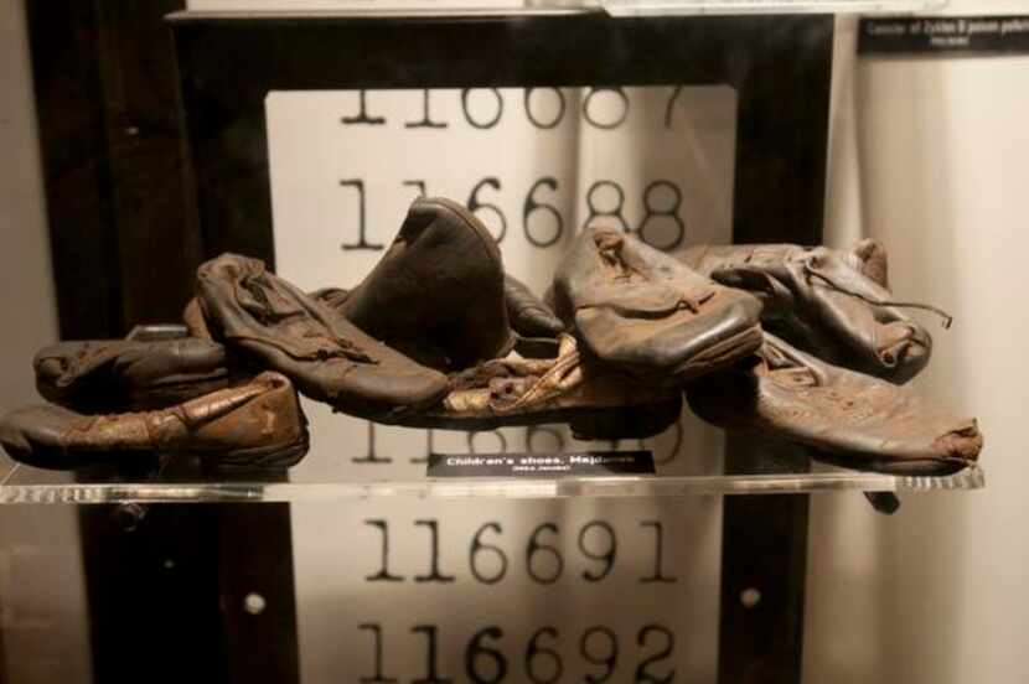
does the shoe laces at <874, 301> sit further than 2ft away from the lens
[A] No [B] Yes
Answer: [B]
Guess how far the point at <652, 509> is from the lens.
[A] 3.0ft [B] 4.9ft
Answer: [B]
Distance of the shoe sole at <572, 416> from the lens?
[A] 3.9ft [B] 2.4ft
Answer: [A]
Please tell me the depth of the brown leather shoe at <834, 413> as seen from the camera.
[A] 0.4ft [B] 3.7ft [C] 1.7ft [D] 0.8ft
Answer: [B]
